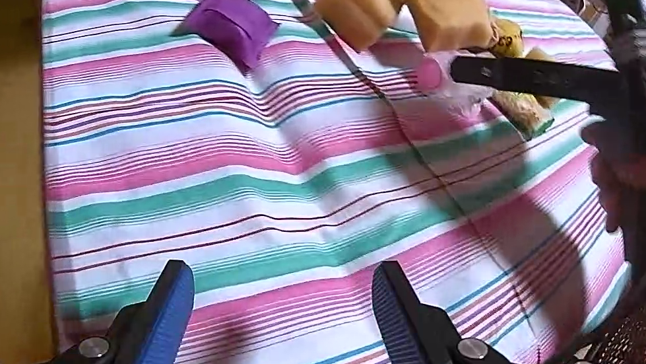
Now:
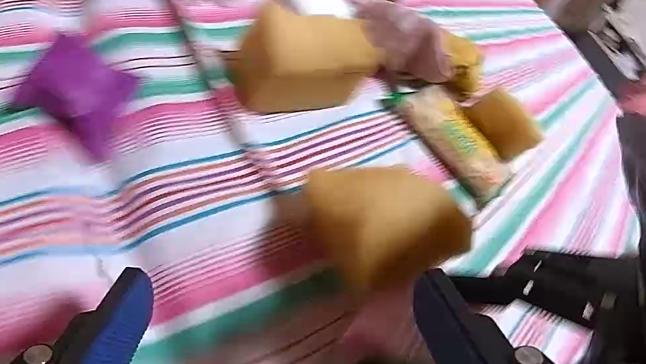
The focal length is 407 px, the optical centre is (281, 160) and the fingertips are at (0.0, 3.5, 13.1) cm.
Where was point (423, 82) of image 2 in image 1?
[479, 49]
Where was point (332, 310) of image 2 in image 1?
[429, 171]
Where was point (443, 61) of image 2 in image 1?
[491, 30]
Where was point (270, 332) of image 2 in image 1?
[388, 176]
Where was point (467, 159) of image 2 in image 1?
[515, 100]
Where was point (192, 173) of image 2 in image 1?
[320, 81]
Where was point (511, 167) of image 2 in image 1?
[550, 112]
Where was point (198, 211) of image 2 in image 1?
[327, 100]
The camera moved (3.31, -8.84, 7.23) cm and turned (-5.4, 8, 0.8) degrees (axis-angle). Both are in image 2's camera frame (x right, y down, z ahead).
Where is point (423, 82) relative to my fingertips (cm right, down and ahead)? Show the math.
In image 1: (479, 49)
Lens distortion: too large to triangulate
Estimated depth ≈ 31.6 cm
Right of the camera ≈ 11.7 cm
Down from the camera ≈ -6.4 cm
Offset = (right, down, depth) − fingertips = (11.7, -6.4, 31.6) − (0.0, 3.5, 13.1) = (11.7, -9.9, 18.5) cm
Would closing now pinch that exact spot? no
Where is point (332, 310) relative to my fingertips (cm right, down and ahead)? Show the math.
In image 1: (429, 171)
Lens distortion: small
With the camera's turn undone = (429, 171) rotated by (5.4, -8, -0.8) degrees = (367, 131)
Parallax in y = 131 − 310 = -179 px
Pixels from centre = 131 − 160 = -29 px
Depth = (focal length × move down − pixels from centre × move ahead) ÷ parallax = (407 × (-8.84) − (-29) × 7.23) ÷ (-179) = (-3597.88 − (-209.67)) ÷ (-179) = -3388.21 ÷ (-179) = 18.9 cm
Right of the camera ≈ 2.5 cm
Down from the camera ≈ 7.4 cm
Offset = (right, down, depth) − fingertips = (2.5, 7.4, 18.9) − (0.0, 3.5, 13.1) = (2.5, 3.9, 5.8) cm
Would closing now pinch that exact spot? no
